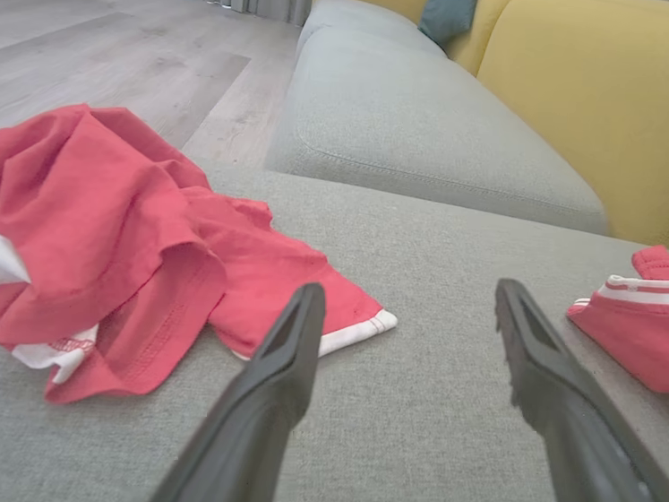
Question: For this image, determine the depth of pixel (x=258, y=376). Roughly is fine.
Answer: 0.08 m

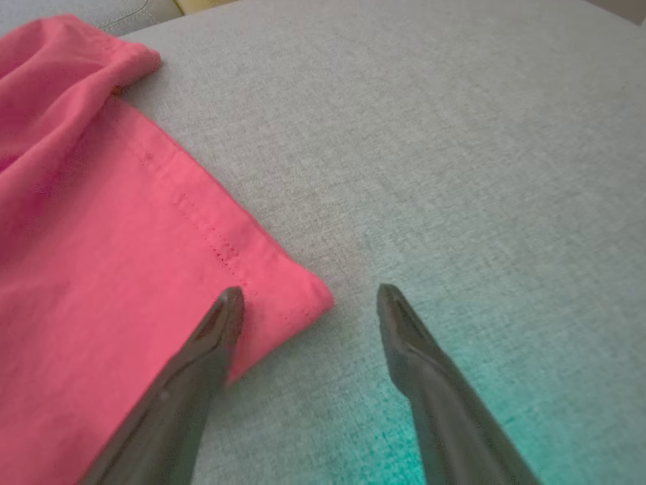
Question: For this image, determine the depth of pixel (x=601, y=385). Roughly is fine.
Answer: 0.10 m

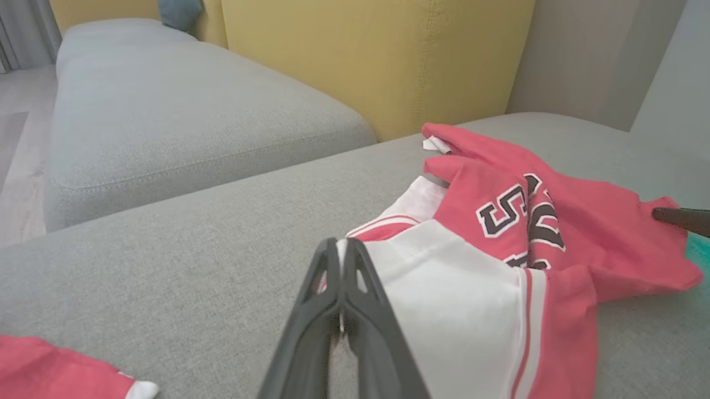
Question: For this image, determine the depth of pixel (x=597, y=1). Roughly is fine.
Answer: 0.64 m

